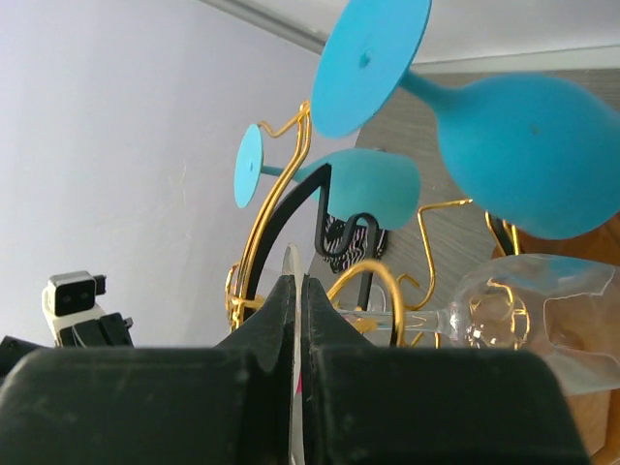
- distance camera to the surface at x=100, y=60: 62.3 centimeters
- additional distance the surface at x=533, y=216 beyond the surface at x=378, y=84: 5.0 centimeters
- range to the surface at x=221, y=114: 71.4 centimeters
